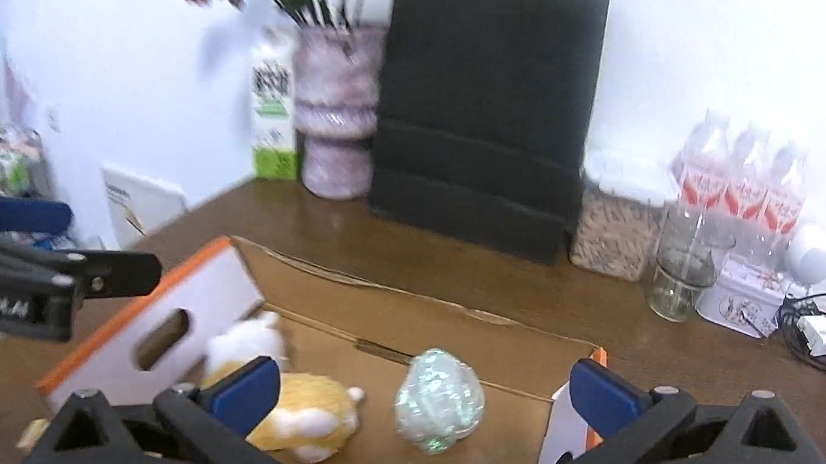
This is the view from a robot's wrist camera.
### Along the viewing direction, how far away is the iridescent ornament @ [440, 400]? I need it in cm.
28 centimeters

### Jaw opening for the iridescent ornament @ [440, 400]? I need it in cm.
6 centimeters

